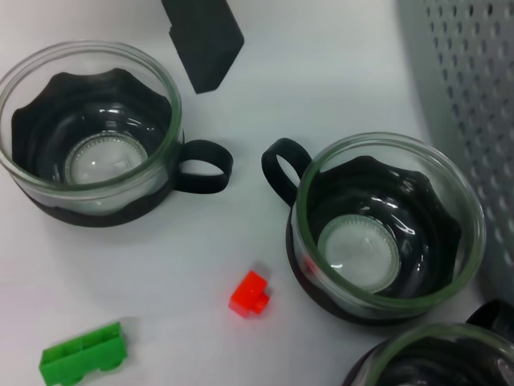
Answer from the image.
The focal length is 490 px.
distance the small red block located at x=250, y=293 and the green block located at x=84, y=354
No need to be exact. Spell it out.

Seven centimetres

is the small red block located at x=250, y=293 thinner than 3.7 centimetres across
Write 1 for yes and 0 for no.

1

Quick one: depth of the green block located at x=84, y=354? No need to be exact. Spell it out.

Nineteen centimetres

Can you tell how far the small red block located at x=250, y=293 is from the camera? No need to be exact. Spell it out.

Twenty-one centimetres

